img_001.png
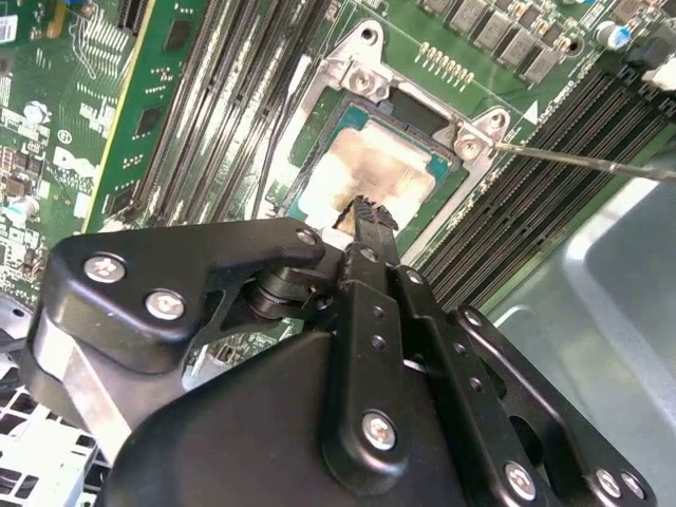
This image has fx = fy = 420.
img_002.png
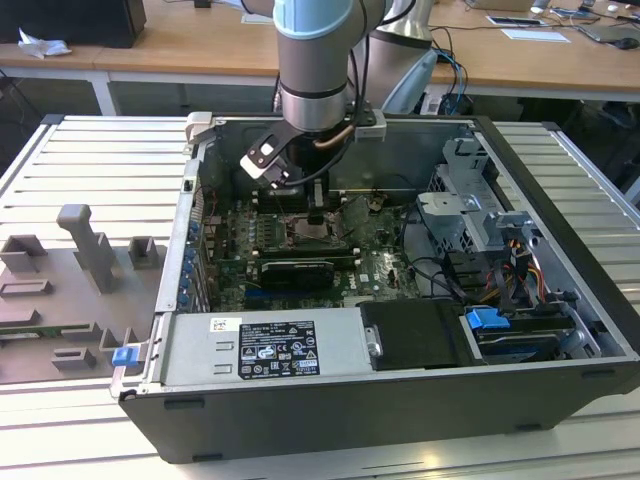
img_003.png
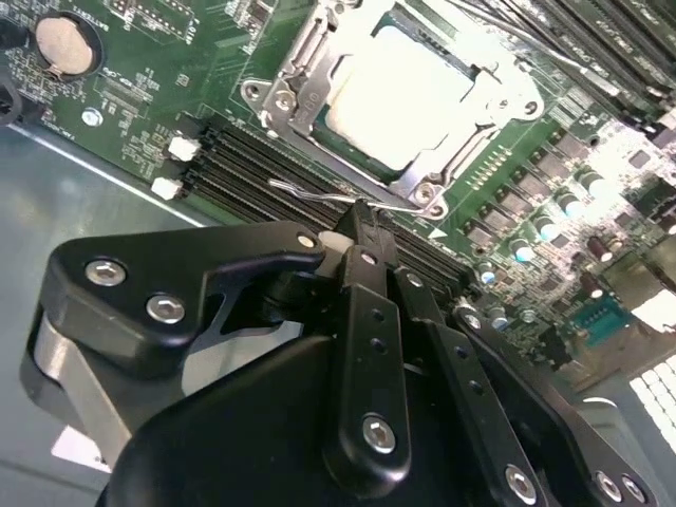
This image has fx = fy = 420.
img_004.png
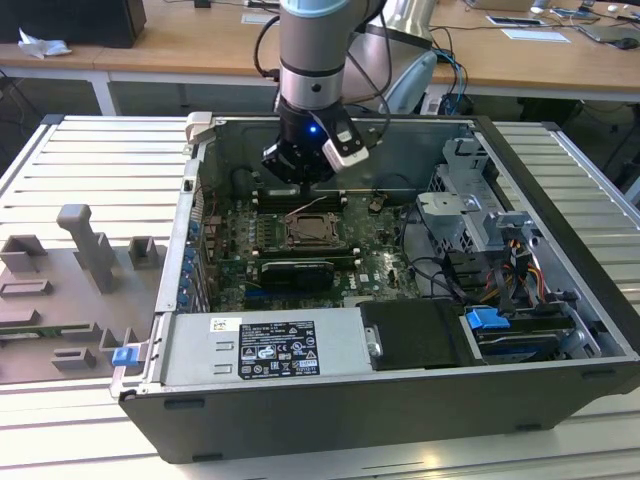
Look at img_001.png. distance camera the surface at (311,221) 0.171m
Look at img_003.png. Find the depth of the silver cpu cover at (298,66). 0.154m
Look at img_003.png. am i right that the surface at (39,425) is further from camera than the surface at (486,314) no
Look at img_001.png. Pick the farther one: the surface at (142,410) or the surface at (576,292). the surface at (576,292)
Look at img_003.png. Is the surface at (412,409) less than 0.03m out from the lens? no
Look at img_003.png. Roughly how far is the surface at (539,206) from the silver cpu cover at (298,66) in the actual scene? 0.120m
